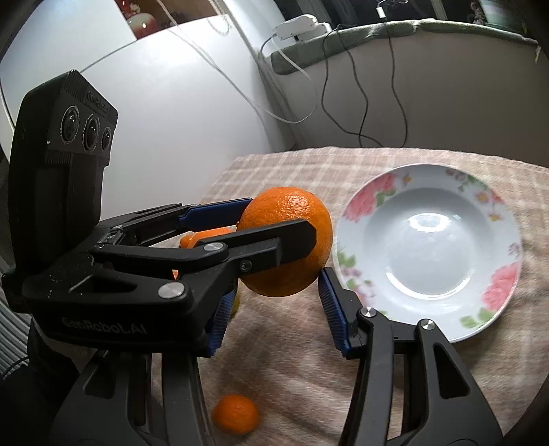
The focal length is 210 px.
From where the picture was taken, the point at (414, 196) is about 18.5 cm away.
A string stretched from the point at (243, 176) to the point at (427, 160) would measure 32.5 cm.
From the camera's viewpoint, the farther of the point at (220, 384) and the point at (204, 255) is the point at (220, 384).
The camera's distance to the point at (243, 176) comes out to 40.7 cm.
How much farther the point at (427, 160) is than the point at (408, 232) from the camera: 5.4 cm.
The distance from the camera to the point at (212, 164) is 47.4 cm.
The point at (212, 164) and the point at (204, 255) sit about 44.7 cm from each other.
